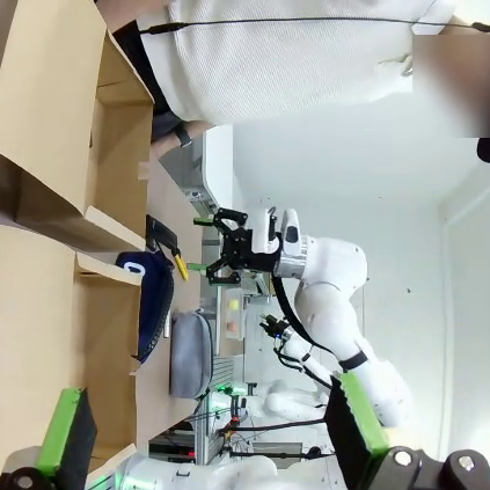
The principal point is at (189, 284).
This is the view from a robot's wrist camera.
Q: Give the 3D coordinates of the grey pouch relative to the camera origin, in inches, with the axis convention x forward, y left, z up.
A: [39.1, -0.2, -7.5]
